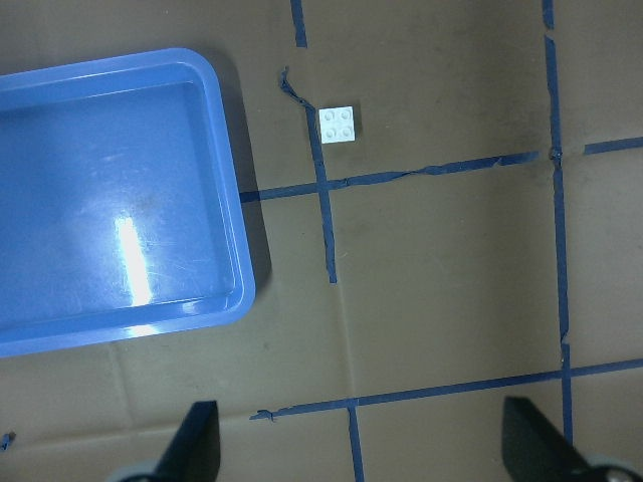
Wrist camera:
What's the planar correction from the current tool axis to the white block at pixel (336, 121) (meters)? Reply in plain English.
In the tool frame, pointing the fingers straight at the white block at pixel (336, 121) calls for a shift of 0.003 meters left and 0.142 meters up.

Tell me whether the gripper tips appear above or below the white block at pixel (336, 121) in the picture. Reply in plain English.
In the picture, the gripper tips are below the white block at pixel (336, 121).

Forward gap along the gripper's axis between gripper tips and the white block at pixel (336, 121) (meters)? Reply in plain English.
Measured along the approach axis, the fingertips are short of the white block at pixel (336, 121) by 0.296 meters.

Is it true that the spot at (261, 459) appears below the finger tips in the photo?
Yes.

